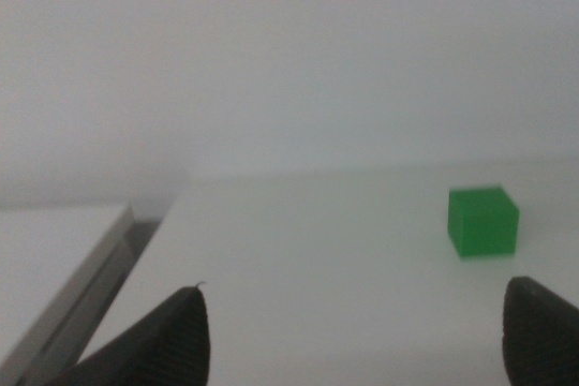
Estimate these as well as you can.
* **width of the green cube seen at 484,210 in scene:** 2.6 in.
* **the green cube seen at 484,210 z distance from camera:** 17.3 in.
